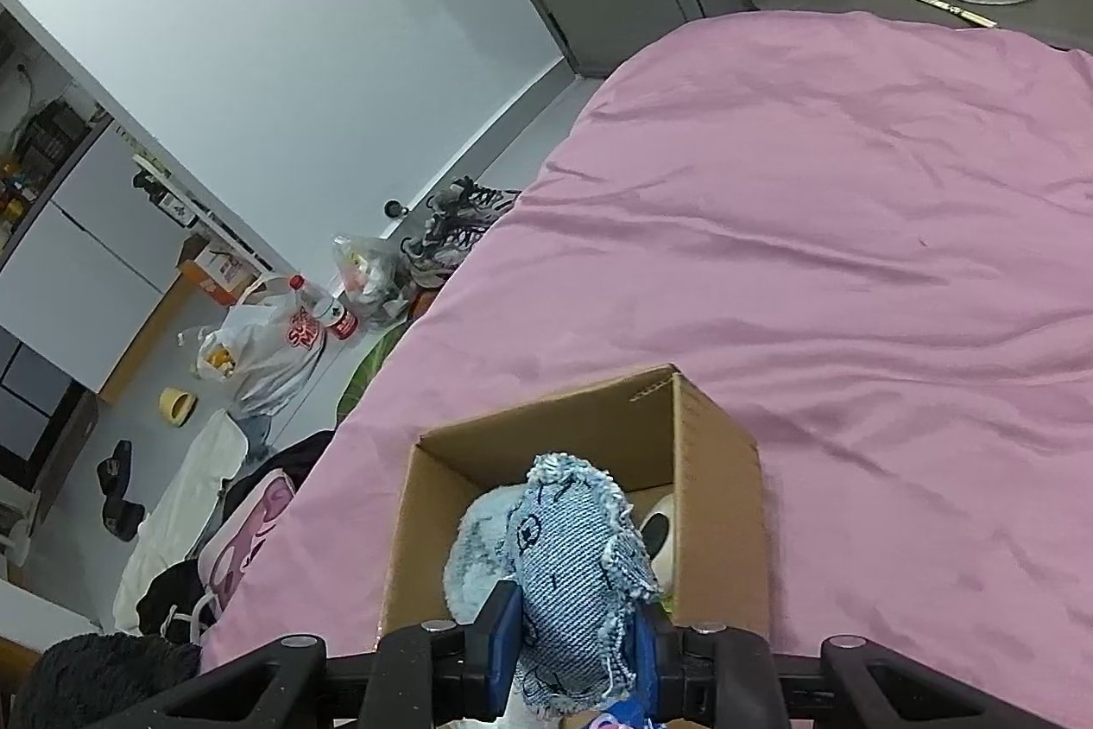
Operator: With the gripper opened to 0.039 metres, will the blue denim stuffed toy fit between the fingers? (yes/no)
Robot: yes
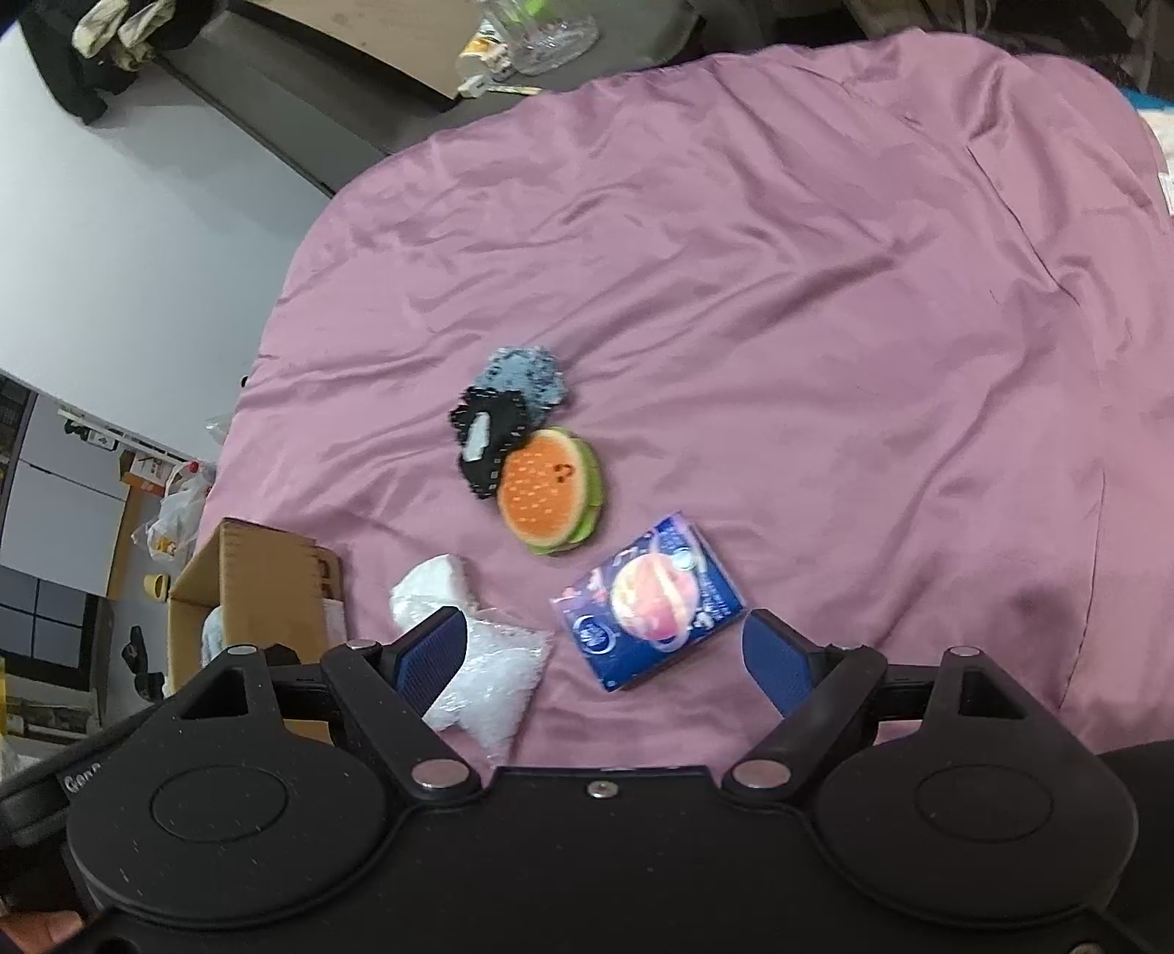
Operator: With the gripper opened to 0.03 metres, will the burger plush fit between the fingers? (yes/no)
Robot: no
